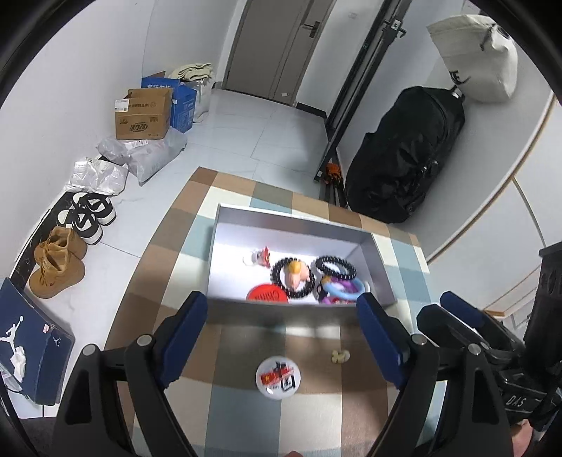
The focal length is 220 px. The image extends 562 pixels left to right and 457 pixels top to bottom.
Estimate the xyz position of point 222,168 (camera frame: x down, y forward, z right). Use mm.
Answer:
(-360, 1023, -291)

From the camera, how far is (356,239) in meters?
0.256

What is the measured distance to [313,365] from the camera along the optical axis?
187mm

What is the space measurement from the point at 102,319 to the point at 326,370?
2.105 ft

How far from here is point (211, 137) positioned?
118.2 cm

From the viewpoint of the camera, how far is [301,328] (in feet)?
0.691

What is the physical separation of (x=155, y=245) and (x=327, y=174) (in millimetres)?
1079

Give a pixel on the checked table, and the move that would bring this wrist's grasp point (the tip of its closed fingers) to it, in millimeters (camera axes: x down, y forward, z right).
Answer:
(169, 267), offset (-6, 75, -117)

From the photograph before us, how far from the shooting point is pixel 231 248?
0.803ft

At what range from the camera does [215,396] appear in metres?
0.144

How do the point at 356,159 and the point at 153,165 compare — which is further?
the point at 153,165

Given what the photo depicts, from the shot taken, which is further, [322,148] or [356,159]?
[322,148]

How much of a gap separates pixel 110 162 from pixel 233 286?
0.944 metres

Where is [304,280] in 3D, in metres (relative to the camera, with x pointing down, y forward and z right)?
(0.045, 0.237, 0.027)

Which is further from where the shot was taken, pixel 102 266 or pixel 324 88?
pixel 324 88

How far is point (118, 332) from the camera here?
14.5 cm

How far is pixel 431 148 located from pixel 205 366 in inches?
21.83

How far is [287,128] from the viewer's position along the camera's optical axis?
1.605 metres
